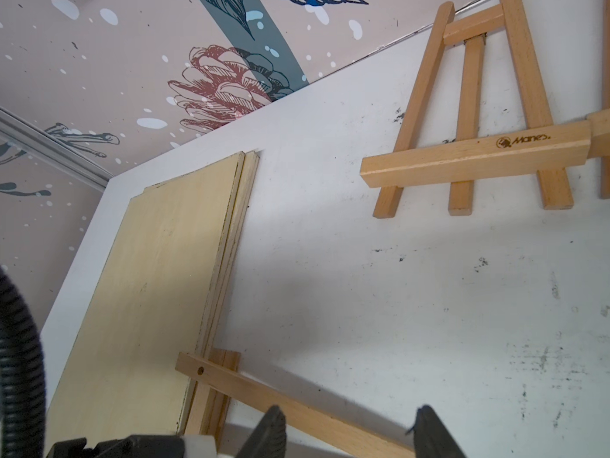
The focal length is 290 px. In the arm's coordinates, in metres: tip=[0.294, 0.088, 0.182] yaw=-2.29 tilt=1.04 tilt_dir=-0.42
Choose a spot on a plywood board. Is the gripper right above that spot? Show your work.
Plywood board: pixel (119, 395)
Where the gripper would land: (449, 426)
Offset right in the picture ≈ -0.407 m
Offset up in the picture ≈ 0.029 m
Picture right, in the arm's axes = (cos(yaw), sin(yaw)) = (cos(-2.29), sin(-2.29)) = (-0.659, -0.752)
Picture up, in the arm's axes = (-sin(yaw), cos(yaw)) = (0.752, -0.659)
Move = offset right × picture right + offset up × picture up = -0.407 × (-0.659, -0.752) + 0.029 × (0.752, -0.659) = (0.290, 0.287) m
New position = tip + move = (0.294, 0.088) + (0.290, 0.287) = (0.584, 0.375) m
Distance to move = √(0.290² + 0.287²) = 0.408 m
Lined up (within 0.02 m)? 0.408 ≥ 0.02, so no
